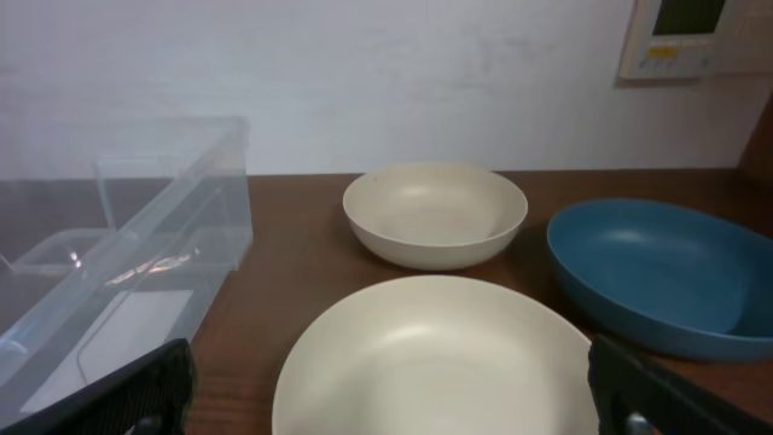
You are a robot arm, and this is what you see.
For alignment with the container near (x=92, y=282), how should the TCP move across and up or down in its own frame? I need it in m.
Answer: It's 0.149m left and 0.042m down in the gripper's frame.
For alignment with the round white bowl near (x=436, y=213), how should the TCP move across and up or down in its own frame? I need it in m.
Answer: The gripper should go 0.065m right and 0.133m down.
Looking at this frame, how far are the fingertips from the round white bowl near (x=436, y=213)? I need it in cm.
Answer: Roughly 41.3cm.
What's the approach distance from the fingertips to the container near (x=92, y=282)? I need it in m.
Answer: 0.094m ahead.
